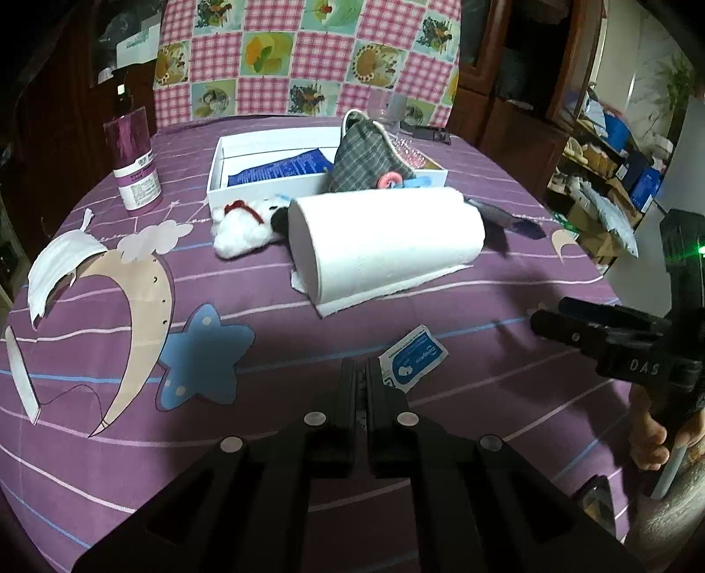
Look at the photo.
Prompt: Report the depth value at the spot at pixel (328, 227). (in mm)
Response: about 151mm

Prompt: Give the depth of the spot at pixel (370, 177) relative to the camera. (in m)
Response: about 0.203m

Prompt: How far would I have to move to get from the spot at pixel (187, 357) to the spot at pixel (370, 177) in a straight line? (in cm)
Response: about 18.9cm

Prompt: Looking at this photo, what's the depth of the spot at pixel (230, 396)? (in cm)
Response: about 13.6cm

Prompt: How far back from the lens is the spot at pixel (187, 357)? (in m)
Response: about 0.146m

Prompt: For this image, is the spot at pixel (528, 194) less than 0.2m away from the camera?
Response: nope

